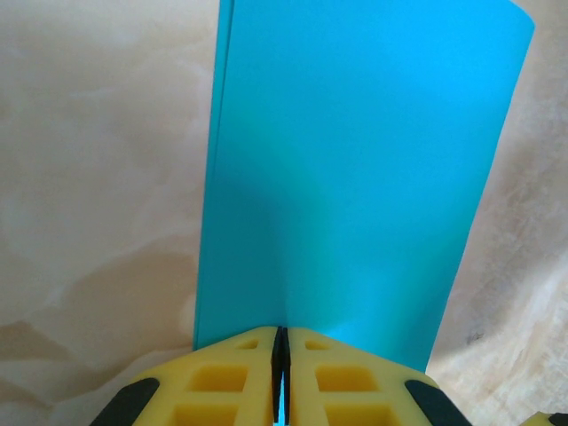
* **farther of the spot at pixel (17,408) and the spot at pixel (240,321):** spot at pixel (240,321)
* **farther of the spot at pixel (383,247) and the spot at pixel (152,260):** spot at pixel (383,247)
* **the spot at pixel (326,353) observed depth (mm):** 74
